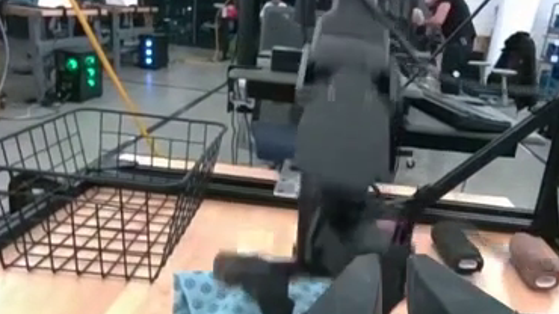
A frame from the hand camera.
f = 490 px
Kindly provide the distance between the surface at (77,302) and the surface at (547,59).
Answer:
roughly 561.3 cm
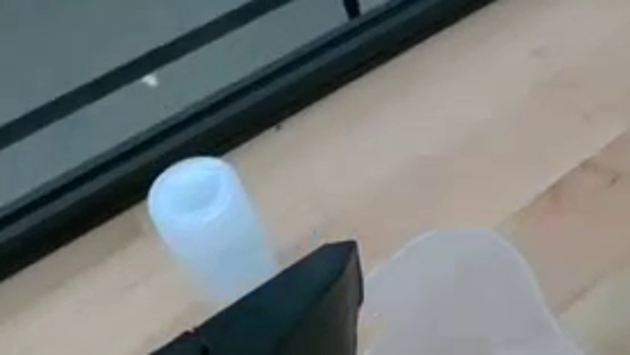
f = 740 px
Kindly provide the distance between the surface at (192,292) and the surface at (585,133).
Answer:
roughly 18.4 cm
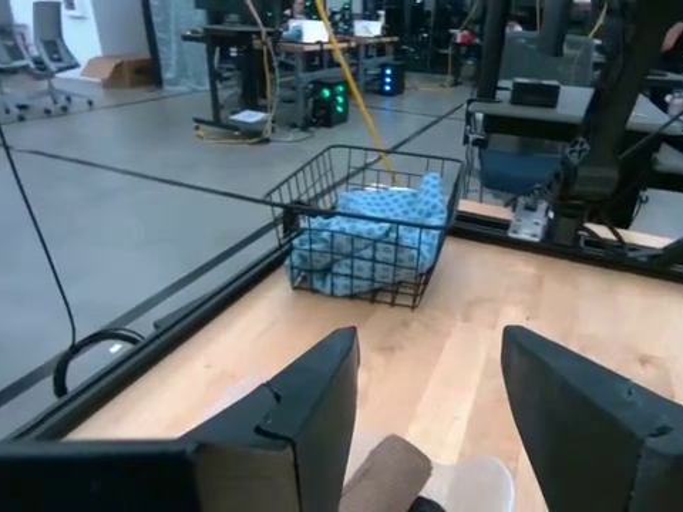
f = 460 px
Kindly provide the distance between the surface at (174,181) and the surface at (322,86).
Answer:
roughly 205.0 cm
